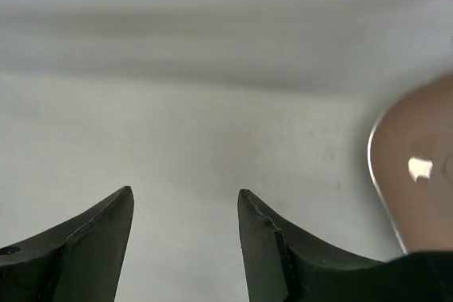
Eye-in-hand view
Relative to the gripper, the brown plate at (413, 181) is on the right.
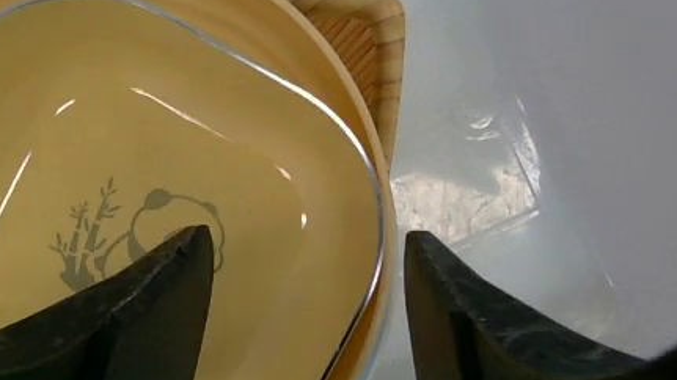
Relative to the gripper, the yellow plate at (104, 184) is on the left.
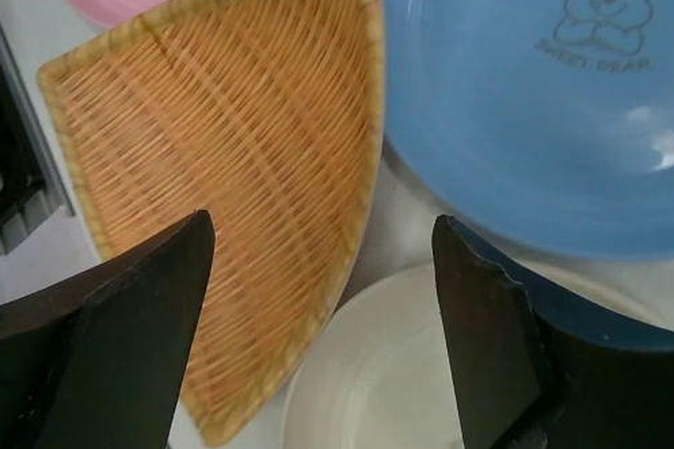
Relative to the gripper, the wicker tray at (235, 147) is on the left.
